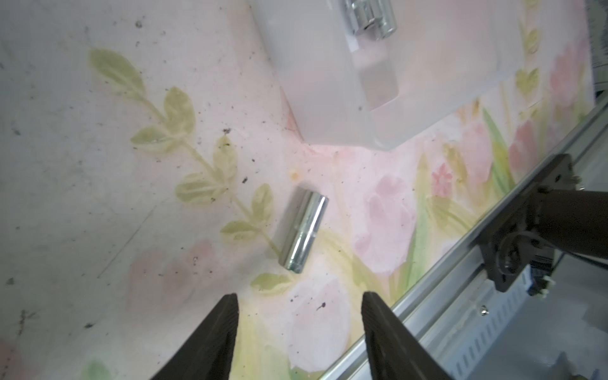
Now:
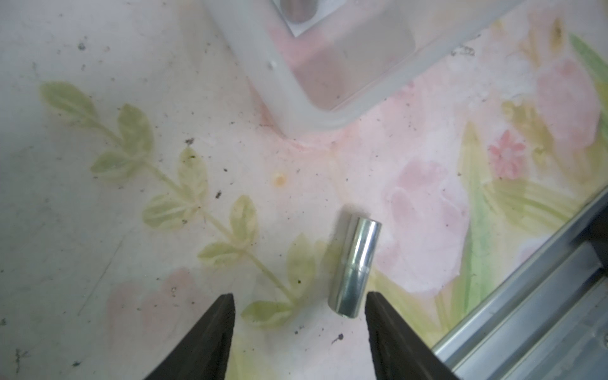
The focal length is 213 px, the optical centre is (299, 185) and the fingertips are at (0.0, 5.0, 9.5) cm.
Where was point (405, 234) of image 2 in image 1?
[376, 228]
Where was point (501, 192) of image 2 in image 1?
[435, 205]
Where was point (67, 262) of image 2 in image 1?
[93, 225]
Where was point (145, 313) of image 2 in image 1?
[166, 279]
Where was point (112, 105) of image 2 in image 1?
[161, 85]
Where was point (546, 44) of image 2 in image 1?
[470, 110]
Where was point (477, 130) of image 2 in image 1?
[427, 160]
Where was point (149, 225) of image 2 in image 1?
[181, 199]
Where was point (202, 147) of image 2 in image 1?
[237, 137]
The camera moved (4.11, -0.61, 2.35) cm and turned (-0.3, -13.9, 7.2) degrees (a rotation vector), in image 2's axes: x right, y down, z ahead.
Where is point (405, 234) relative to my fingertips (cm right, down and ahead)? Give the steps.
In image 1: (376, 228)
Lens distortion: small
With the camera's turn undone = (376, 228) rotated by (0.3, 13.9, -7.2) degrees = (447, 218)
Parallax in x = 447 - 405 = 42 px
Pixels from centre = 447 - 299 = 148 px
Depth = (focal length * move right - pixels from centre * move ahead) / parallax = (213 * 4.11 - 148 * 2.35) / 42 = (875.43 - 347.8) / 42 = 527.63 / 42 = 12.6 cm
Right of the camera ≈ 6.2 cm
Down from the camera ≈ 2.7 cm
Offset = (right, down, depth) - fingertips = (6.2, 2.7, 12.6) - (0.0, 5.0, 9.5) = (6.2, -2.3, 3.1) cm
Between the fingers? no
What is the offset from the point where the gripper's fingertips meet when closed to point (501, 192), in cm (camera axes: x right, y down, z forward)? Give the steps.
In image 1: (435, 205)
Lens distortion: small
With the camera's turn undone = (435, 205) rotated by (0.3, 13.9, -7.2) degrees = (525, 183)
Parallax in x = 525 - 501 = 24 px
Pixels from centre = 525 - 299 = 226 px
Depth = (focal length * move right - pixels from centre * move ahead) / parallax = (213 * 4.11 - 226 * 2.35) / 24 = (875.43 - 531.1) / 24 = 344.33 / 24 = 14.3 cm
Right of the camera = (x - centre x) * depth / focal length = (501 - 299) * 14.3 / 213 = 13.6 cm
Down from the camera = (y - centre y) * depth / focal length = (192 - 185) * 14.3 / 213 = 0.5 cm
Offset = (right, down, depth) - fingertips = (13.6, 0.5, 14.3) - (0.0, 5.0, 9.5) = (13.6, -4.5, 4.8) cm
Between the fingers? no
